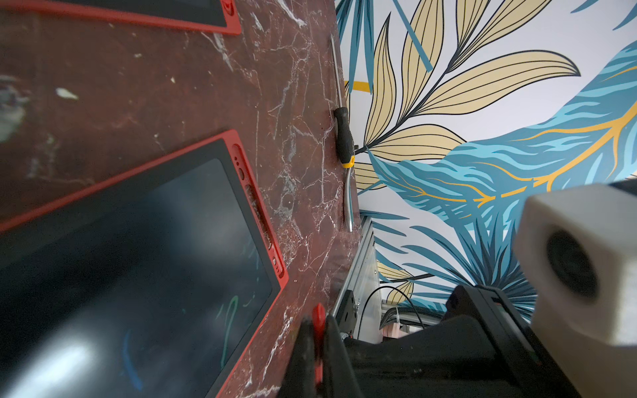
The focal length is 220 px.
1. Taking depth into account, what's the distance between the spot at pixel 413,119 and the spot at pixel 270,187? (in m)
Roughly 0.355 m.
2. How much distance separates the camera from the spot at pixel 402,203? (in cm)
Depth: 52.2 cm.
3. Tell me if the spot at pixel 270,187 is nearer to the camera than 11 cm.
nope
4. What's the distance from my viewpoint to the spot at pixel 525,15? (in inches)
It's 12.7 in away.
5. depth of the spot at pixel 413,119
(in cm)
It's roughly 44.0 cm from the lens.
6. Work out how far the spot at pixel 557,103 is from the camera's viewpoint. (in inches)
It's roughly 13.6 in from the lens.
